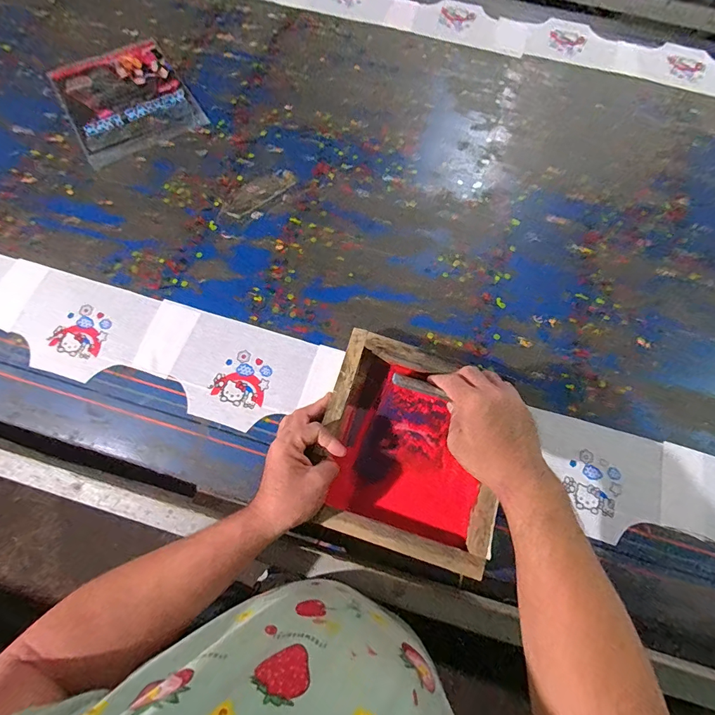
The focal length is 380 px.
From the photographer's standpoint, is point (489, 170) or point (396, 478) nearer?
point (396, 478)

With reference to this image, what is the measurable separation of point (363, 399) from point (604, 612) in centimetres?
33.8

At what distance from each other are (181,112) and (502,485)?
0.829 m

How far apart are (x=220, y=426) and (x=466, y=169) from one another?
0.616 metres

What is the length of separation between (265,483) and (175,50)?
874mm

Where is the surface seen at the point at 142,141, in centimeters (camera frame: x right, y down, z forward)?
(-39.4, -39.6, 69.6)

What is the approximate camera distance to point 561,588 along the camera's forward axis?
0.321 m

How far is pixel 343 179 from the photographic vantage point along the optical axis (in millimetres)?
686

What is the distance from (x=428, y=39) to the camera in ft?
2.666

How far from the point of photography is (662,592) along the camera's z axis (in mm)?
484

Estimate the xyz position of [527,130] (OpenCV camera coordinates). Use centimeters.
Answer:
(32.8, -43.9, 73.6)

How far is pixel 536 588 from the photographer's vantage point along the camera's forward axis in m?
0.336

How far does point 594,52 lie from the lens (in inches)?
32.22

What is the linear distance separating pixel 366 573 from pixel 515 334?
15.86 inches

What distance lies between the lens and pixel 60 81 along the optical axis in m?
0.721

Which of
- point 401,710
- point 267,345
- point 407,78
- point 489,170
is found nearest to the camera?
point 401,710

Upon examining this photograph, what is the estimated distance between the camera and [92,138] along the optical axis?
68.2 centimetres

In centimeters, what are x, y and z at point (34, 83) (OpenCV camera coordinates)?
(-63.9, -54.2, 75.2)

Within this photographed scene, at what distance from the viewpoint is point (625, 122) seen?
0.747m

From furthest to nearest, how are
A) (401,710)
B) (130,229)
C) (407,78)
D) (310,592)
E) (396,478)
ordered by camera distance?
(407,78) > (130,229) > (396,478) > (310,592) > (401,710)

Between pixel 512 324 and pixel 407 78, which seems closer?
pixel 512 324

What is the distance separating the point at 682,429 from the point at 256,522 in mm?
595

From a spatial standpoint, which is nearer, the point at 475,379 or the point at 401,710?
the point at 401,710
